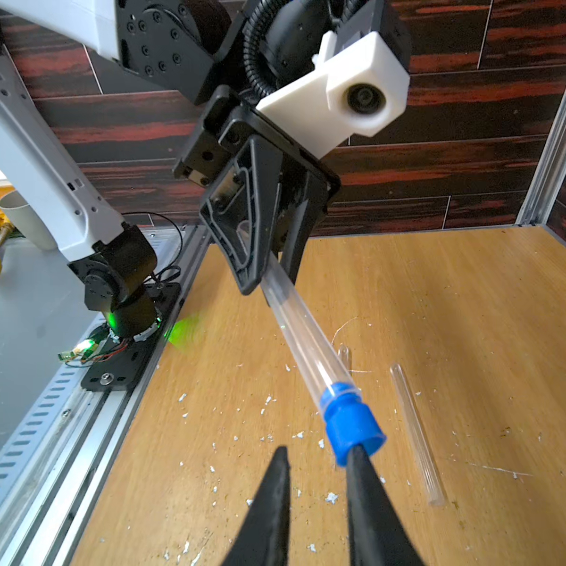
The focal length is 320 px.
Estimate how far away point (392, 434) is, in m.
0.351
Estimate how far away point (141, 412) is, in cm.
39.4
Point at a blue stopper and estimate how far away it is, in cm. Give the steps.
Location: (351, 426)
Opposite edges: (326, 431), (371, 411)
Span in the image = √((371 − 326)² + (431 − 411)²) = 49 px
Physical span ≈ 1.5 cm
Distance = focal length × physical span ÷ span in the image = 320 × 1.5 ÷ 49 = 9.8 cm
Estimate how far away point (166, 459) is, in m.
0.348
